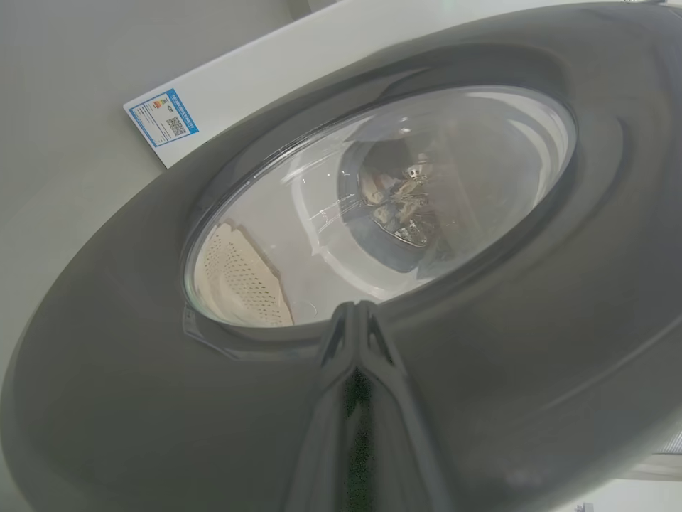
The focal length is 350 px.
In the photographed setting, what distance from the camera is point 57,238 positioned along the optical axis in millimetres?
479

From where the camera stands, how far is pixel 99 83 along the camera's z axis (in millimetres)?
547

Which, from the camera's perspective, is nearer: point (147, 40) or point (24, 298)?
point (24, 298)

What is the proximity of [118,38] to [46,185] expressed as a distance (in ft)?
0.945

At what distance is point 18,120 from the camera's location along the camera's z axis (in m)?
0.450

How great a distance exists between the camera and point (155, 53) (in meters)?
0.630

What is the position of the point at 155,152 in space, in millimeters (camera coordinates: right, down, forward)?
(-314, -175, 600)

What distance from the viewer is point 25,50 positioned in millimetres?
460

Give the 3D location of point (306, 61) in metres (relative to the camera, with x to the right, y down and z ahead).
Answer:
(-0.042, -0.239, 0.423)

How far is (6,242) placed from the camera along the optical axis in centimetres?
42.8

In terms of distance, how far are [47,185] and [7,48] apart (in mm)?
180

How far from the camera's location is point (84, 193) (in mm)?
515

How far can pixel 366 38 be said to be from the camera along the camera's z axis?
384 millimetres

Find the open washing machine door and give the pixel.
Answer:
(552,321)

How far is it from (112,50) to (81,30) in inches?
1.87

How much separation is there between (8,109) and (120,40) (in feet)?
0.751
